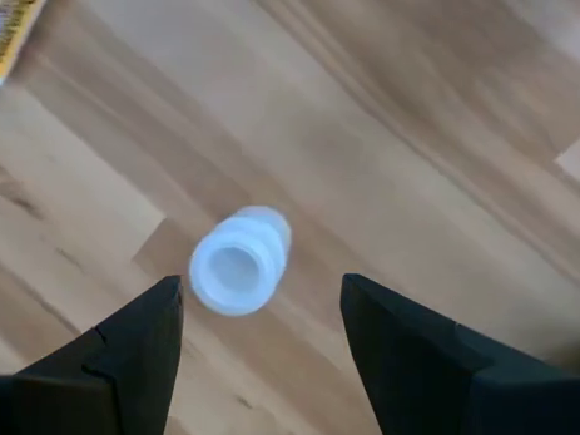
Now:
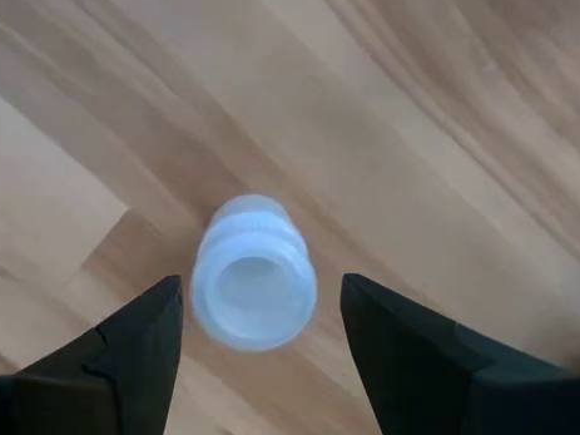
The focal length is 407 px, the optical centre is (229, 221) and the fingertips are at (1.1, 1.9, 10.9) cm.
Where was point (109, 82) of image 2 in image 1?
[153, 124]
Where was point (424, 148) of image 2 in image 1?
[402, 169]
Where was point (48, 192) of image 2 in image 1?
[109, 205]
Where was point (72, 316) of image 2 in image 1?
[119, 295]
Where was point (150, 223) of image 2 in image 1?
[182, 227]
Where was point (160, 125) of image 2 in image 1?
[190, 155]
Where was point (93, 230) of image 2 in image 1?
[140, 232]
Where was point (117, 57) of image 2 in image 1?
[158, 106]
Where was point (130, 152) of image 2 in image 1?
[168, 175]
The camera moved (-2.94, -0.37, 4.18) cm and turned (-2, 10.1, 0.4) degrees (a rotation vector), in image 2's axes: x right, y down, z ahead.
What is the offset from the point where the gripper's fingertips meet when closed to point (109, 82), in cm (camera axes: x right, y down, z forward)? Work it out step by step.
Same point in image 1: (153, 124)
Lens distortion: small
Corrected for the turn = (153, 124) rotated by (2, -10.1, -0.4) degrees = (73, 104)
Shift in x = 73 - 109 = -36 px
Pixels from centre = 73 - 229 = -156 px
Depth = (focal length * move right - pixels from centre * move ahead) / shift = (407 * (-2.94) - (-156) * 4.18) / (-36) = (-1196.58 - (-652.08)) / (-36) = -544.5 / (-36) = 15.1 cm
Right of the camera = (x - centre x) * depth / focal length = (109 - 229) * 15.1 / 407 = -4.5 cm
Down from the camera = (y - centre y) * depth / focal length = (82 - 221) * 15.1 / 407 = -5.2 cm
From the fingertips = (right, down, depth) - fingertips = (-4.5, -5.2, 15.1) - (1.1, 1.9, 10.9) = (-5.6, -7.1, 4.2) cm
Between the fingers? no
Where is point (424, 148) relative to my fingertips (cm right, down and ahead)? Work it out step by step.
Same point in image 1: (402, 169)
Lens distortion: small
Corrected for the turn = (402, 169) rotated by (2, -10.1, -0.4) degrees = (323, 157)
Shift in x = 323 - 424 = -101 px
Pixels from centre = 323 - 229 = 94 px
Depth = (focal length * move right - pixels from centre * move ahead) / shift = (407 * (-2.94) - 94 * 4.18) / (-101) = (-1196.58 - 392.92) / (-101) = -1589.5 / (-101) = 15.7 cm
Right of the camera = (x - centre x) * depth / focal length = (424 - 229) * 15.7 / 407 = 7.5 cm
Down from the camera = (y - centre y) * depth / focal length = (148 - 221) * 15.7 / 407 = -2.8 cm
From the fingertips = (right, down, depth) - fingertips = (7.5, -2.8, 15.7) - (1.1, 1.9, 10.9) = (6.4, -4.7, 4.8) cm
Between the fingers? no
